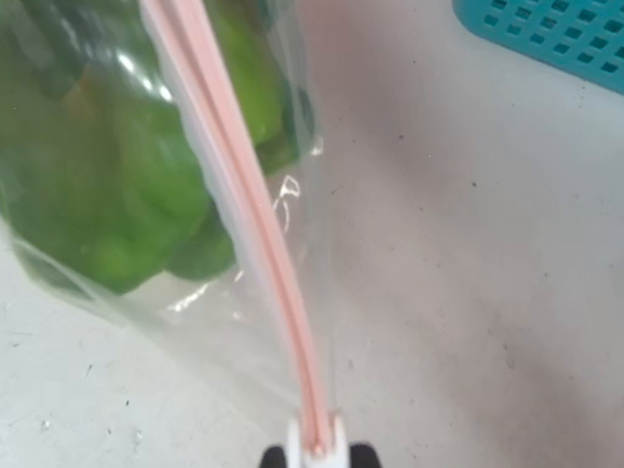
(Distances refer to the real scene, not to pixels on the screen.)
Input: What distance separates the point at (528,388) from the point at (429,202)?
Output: 7.4cm
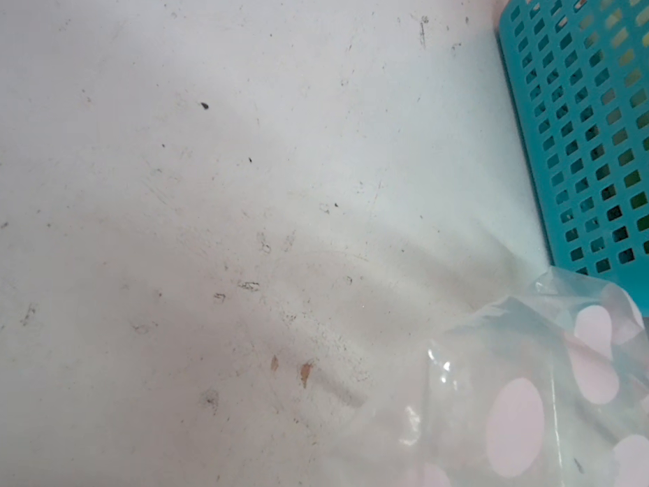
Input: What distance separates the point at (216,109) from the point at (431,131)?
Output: 11.8cm
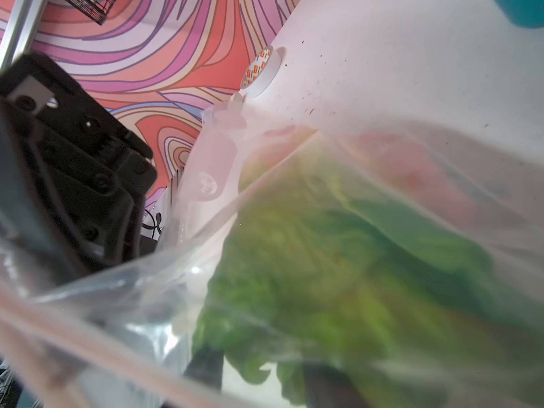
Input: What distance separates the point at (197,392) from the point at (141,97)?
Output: 61.7cm
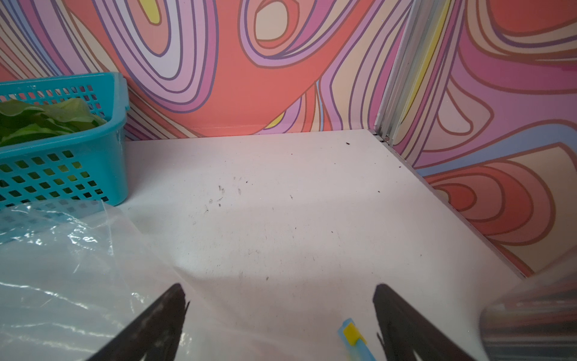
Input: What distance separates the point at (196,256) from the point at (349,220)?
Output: 18.2cm
